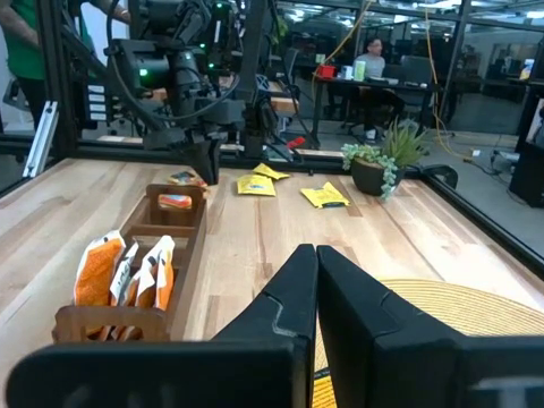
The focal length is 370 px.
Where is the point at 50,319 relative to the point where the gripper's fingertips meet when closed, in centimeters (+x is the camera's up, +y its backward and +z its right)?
(-8.4, -22.4, -21.1)

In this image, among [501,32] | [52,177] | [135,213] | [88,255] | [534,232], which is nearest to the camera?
[88,255]

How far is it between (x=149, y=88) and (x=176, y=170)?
0.737 feet

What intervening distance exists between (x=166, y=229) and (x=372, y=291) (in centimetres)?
35.4

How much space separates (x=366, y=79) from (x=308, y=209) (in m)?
3.807

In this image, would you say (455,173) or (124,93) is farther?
(455,173)

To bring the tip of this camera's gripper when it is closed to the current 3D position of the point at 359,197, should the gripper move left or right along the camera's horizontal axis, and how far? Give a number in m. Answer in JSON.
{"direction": "right", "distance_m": 0.142}

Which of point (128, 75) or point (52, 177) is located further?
point (52, 177)

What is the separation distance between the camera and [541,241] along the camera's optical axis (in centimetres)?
250.6

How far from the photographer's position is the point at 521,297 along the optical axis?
1.346ft

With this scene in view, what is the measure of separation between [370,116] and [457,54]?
1.255 metres

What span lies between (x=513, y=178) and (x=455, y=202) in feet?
11.028

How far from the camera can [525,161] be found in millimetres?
3242

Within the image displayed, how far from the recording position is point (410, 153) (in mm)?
640

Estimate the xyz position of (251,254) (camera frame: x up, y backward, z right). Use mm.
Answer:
(-62, -459, -25)

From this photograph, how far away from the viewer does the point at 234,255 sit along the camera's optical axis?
0.453 m

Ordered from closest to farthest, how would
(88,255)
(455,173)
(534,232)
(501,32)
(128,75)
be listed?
(88,255), (128,75), (455,173), (534,232), (501,32)

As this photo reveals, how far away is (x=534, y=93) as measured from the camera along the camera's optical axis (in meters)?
3.487

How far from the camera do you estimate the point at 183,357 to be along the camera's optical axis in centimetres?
3.5

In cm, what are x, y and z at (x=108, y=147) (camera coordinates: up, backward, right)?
(11.5, -76.9, -33.5)

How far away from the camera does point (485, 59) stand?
4239 millimetres

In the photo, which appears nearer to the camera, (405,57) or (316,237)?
(316,237)

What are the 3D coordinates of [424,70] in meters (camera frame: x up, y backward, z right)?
(1.548, -4.203, 1.774)

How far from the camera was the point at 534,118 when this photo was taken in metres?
3.483

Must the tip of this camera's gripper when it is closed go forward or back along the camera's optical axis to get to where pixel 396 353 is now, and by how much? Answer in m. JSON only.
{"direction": "back", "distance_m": 0.055}

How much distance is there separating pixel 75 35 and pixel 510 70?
489.6 centimetres

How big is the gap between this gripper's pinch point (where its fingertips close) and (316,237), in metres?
0.407
